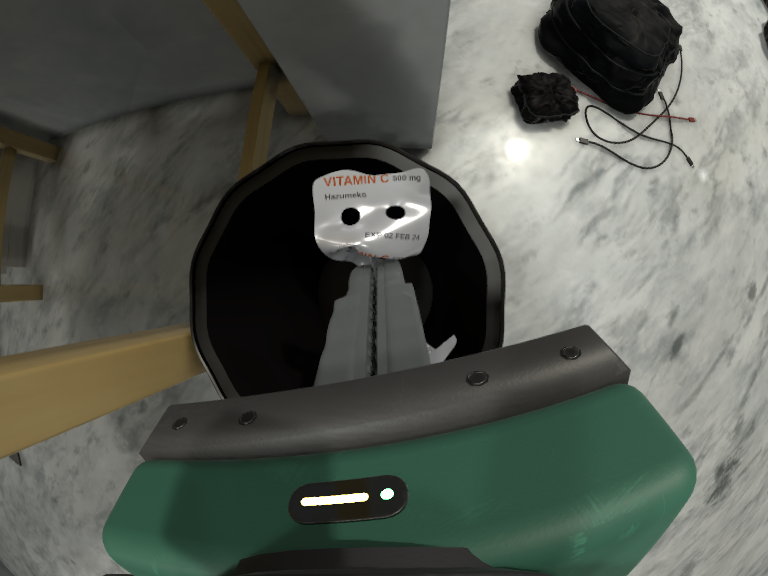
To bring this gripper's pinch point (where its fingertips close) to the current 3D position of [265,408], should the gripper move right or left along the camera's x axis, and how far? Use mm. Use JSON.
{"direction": "left", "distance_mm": 24}

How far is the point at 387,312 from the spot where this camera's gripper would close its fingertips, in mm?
62

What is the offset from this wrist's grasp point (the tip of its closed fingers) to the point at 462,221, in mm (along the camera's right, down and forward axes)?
(62, -48, 73)

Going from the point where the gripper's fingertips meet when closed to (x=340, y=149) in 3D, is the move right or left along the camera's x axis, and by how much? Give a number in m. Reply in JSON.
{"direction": "left", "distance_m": 0.032}

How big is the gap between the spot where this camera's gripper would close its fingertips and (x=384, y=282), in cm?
3.4

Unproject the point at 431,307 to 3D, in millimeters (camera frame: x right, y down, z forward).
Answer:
(73, 30, 539)

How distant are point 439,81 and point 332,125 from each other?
18.9cm

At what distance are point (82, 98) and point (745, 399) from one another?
1.659 meters

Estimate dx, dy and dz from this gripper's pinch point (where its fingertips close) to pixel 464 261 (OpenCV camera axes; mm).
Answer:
(76, -22, 128)

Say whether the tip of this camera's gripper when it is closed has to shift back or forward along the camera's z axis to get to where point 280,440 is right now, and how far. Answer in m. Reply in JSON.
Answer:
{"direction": "back", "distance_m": 0.123}

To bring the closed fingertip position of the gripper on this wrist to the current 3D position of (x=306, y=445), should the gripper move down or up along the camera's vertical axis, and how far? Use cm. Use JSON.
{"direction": "down", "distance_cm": 3.2}

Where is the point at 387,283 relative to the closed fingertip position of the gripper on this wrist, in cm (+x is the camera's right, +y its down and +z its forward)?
(0.4, 0.1, -3.6)

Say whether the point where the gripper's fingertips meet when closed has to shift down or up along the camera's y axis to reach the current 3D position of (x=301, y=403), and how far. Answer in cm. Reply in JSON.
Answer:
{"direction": "down", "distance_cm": 2.8}

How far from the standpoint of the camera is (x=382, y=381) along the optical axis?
7.4 centimetres

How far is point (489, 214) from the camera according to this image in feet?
1.773

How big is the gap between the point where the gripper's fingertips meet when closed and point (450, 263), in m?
0.202

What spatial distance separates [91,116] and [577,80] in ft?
3.517

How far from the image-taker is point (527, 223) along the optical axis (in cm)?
53.5

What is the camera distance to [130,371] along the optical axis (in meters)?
0.194

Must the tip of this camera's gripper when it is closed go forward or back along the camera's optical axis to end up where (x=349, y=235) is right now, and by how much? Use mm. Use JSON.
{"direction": "back", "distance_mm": 22}
